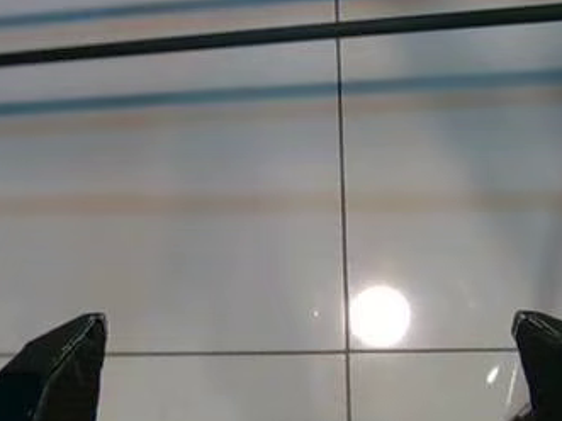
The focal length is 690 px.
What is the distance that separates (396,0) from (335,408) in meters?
0.418

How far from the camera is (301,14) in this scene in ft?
2.438

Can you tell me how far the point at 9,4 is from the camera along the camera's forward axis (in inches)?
31.63

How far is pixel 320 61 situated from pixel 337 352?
0.301 meters

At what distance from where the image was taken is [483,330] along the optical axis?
25.53 inches

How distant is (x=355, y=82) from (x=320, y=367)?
293 millimetres

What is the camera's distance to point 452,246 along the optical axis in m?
0.671

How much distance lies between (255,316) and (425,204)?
201 mm

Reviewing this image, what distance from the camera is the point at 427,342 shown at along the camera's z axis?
2.138 feet

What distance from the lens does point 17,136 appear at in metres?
0.774

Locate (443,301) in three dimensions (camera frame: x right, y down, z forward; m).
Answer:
(0.155, 0.087, 0.659)

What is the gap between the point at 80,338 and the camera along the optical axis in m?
0.097

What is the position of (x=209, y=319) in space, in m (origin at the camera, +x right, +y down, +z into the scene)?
(-0.072, 0.110, 0.681)

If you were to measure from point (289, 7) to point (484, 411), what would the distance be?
456mm

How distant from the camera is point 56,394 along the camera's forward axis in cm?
8.4

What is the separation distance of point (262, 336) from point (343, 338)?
0.079 metres

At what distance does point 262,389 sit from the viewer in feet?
2.159

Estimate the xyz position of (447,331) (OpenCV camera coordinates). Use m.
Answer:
(0.157, 0.115, 0.652)
